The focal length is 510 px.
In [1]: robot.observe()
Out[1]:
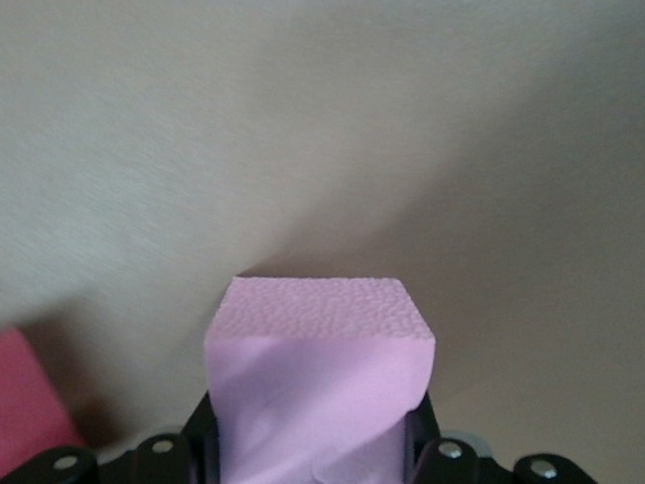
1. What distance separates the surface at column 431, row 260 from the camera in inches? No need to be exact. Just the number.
7
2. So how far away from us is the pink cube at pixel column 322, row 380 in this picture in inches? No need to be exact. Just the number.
5
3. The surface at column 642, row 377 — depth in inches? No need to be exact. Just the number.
8
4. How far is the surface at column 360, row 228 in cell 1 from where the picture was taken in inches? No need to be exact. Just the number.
7
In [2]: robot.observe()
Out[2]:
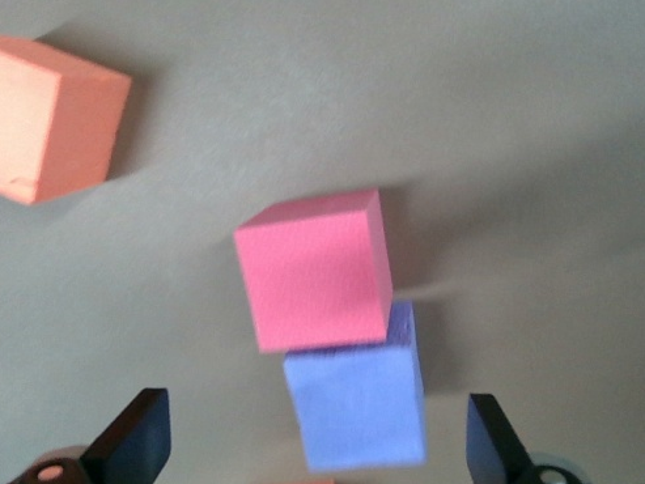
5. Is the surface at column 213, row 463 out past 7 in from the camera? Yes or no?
yes
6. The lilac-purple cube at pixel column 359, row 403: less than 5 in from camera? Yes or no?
no
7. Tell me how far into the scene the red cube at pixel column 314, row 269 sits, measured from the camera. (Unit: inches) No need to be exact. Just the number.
9
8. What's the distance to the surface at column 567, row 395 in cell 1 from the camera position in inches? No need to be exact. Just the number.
8
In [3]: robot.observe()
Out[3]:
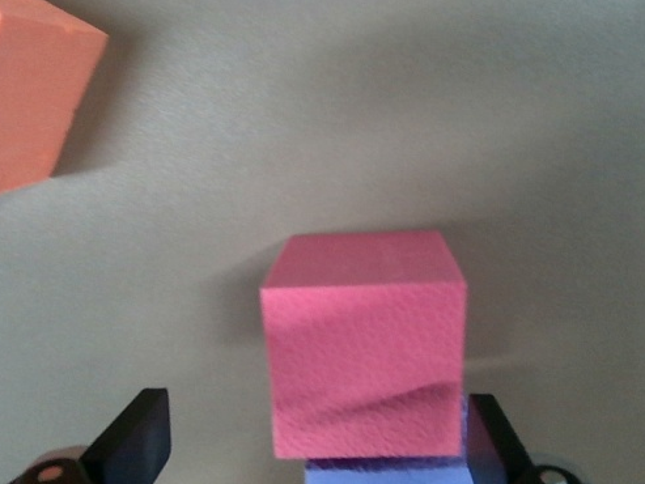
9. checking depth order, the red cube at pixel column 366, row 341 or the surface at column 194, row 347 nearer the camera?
red cube at pixel column 366, row 341
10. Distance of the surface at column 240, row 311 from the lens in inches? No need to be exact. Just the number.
9
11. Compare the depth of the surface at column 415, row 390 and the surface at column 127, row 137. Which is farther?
surface at column 127, row 137
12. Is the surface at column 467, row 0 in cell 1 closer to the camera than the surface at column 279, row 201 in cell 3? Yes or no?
yes
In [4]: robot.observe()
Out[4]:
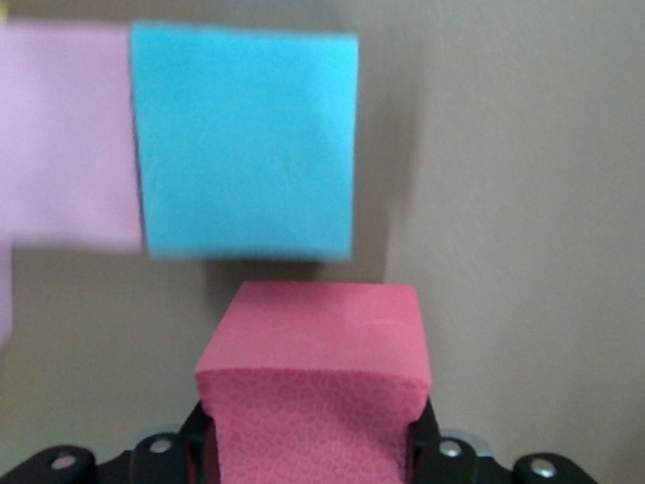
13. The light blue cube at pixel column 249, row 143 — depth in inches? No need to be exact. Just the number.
5
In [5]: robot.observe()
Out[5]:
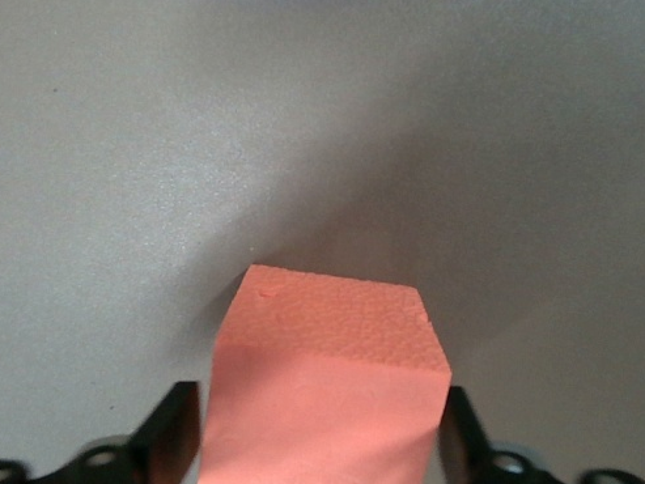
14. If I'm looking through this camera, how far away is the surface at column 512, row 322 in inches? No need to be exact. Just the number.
7
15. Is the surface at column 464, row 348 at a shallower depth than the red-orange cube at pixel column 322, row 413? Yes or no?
no
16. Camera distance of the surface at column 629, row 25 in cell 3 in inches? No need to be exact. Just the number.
7
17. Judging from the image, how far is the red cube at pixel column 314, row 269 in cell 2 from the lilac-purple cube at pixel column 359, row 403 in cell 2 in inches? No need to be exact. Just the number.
3
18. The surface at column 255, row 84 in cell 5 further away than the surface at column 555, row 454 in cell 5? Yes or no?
no
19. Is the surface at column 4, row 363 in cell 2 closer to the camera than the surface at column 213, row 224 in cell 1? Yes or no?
no
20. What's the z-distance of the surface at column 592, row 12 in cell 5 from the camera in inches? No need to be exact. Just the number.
6
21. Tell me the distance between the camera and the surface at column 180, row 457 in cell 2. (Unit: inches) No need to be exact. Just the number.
13
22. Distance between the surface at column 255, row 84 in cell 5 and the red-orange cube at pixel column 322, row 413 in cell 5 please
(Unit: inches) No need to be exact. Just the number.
4
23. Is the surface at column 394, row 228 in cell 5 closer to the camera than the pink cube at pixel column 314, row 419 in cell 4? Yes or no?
no
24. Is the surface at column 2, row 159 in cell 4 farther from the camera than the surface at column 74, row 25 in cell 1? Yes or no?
no
